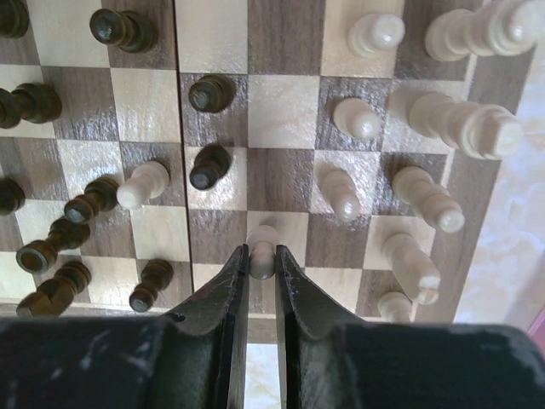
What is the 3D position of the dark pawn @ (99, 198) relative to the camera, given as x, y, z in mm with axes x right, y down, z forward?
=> (-77, -4, 146)
